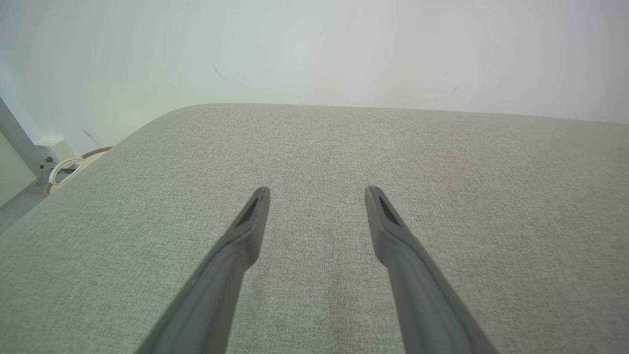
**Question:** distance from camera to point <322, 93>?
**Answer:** 0.583 m

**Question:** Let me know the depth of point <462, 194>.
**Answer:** 0.218 m

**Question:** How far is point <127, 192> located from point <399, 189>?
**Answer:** 0.265 m

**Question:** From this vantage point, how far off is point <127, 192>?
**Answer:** 0.233 m

